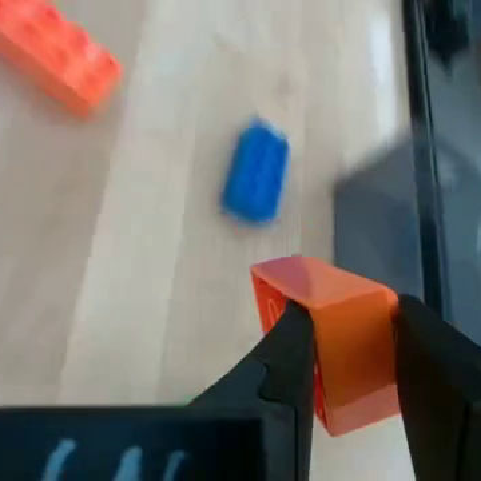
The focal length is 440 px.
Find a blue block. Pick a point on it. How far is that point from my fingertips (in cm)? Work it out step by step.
Where the fingertips would meet: pixel (346, 317), depth ~ 10.9 cm
Blue block: pixel (258, 166), depth ~ 27.8 cm
Forward = object depth - fingertip depth = 27.8 - 10.9 = 16.9 cm
Right of the fingertips ~ -4.0 cm
Down from the fingertips ~ -6.8 cm
Total distance = sqrt(forward**2 + right**2 + down**2) = sqrt(16.9**2 + (-4.0)**2 + (-6.8)**2) = 18.7 cm
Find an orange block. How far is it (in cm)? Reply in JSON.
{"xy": [350, 305], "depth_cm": 9.4}
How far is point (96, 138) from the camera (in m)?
0.230
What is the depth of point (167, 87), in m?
0.271
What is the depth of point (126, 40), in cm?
25.9
